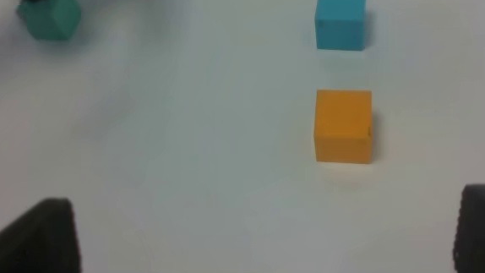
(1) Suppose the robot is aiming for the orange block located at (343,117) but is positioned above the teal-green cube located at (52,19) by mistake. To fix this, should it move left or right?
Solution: right
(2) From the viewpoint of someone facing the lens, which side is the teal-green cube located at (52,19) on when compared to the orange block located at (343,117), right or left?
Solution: right
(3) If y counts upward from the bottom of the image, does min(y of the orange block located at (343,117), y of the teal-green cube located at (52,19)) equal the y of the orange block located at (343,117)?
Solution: yes
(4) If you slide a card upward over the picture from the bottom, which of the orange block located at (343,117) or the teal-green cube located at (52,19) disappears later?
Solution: the teal-green cube
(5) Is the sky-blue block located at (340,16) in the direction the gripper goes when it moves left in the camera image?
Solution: no
